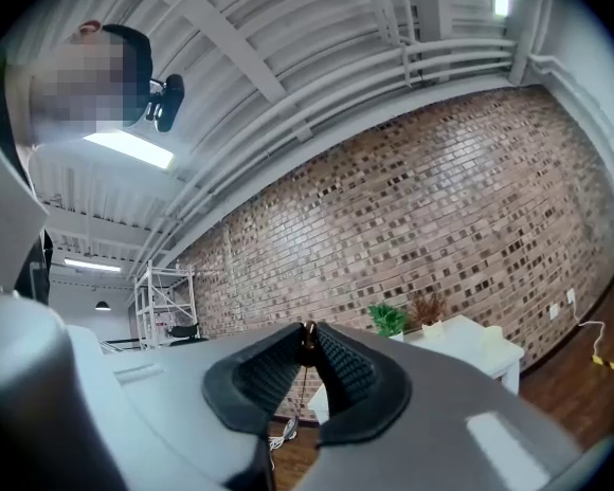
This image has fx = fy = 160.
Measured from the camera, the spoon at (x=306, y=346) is 0.1 meters away.
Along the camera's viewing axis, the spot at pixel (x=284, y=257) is 1.3 meters out.
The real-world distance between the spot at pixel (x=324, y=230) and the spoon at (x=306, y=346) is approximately 1.1 meters.
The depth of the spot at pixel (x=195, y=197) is 1.6 meters.
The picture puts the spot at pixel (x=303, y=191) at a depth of 1.4 meters.
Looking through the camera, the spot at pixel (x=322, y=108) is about 1.1 meters away.
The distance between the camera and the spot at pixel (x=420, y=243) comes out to 0.9 meters.
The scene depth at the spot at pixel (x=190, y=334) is 1.3 meters.
